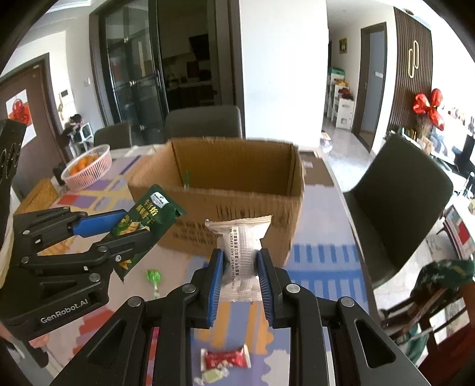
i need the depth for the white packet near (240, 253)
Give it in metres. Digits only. 0.12
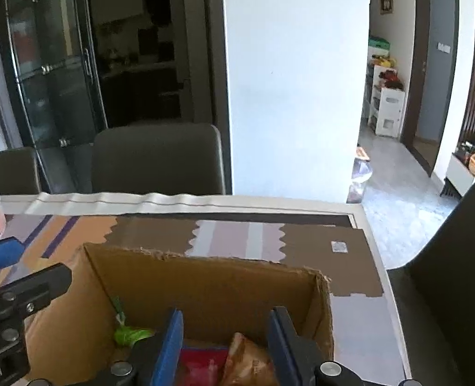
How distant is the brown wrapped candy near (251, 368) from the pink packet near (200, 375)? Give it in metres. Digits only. 0.05
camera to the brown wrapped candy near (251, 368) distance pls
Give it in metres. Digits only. 0.24
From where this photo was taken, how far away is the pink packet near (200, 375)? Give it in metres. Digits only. 0.25
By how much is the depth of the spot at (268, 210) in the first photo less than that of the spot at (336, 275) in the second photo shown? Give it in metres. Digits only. 0.22
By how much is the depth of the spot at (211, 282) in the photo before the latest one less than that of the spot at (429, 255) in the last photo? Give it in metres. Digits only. 0.52
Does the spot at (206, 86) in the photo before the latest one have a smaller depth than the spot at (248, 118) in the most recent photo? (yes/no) No.
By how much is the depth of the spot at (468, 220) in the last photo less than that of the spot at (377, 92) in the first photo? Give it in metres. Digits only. 1.46
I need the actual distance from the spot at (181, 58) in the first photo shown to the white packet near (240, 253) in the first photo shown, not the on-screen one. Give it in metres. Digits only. 4.03
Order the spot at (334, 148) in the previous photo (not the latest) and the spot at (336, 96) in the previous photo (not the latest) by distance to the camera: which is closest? spot at (334, 148) in the previous photo (not the latest)
